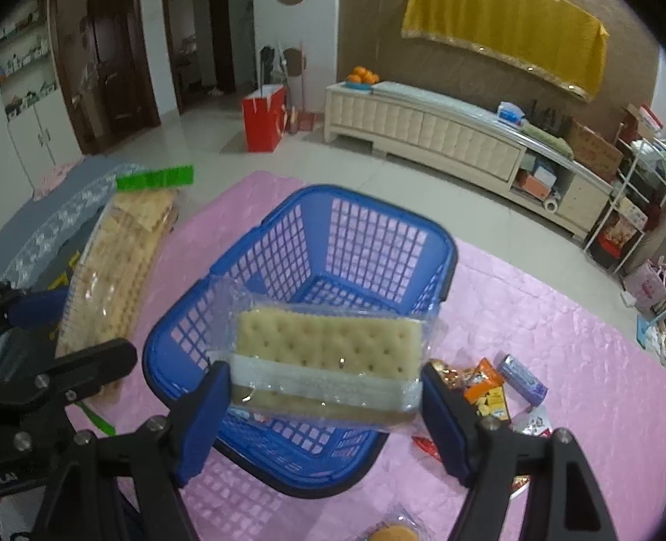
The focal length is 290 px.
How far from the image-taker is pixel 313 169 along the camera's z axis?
1418 millimetres

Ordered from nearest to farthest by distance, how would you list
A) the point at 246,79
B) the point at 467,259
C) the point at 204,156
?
the point at 467,259 < the point at 204,156 < the point at 246,79

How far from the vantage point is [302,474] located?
12.5 centimetres

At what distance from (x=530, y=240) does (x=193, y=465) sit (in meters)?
1.518

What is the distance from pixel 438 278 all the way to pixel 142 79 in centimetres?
295.6

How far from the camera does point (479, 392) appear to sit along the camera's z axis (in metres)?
0.241

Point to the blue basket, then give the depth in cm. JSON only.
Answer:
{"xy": [354, 263], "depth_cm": 35.0}

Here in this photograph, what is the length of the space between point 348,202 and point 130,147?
2.541 metres

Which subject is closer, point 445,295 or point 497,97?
point 445,295

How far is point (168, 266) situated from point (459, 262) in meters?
0.441

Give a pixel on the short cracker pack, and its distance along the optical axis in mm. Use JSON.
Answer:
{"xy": [328, 351], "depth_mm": 105}

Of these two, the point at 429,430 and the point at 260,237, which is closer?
the point at 429,430

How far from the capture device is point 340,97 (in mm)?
1394

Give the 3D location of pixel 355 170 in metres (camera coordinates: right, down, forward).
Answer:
(0.121, -0.530, 1.427)

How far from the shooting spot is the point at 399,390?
0.094m

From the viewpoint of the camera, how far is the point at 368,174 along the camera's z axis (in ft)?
4.599

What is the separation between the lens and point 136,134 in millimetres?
2056

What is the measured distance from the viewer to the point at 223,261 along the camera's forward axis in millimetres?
229

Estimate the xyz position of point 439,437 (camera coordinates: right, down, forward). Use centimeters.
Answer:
(3.5, 5.2, 7.5)
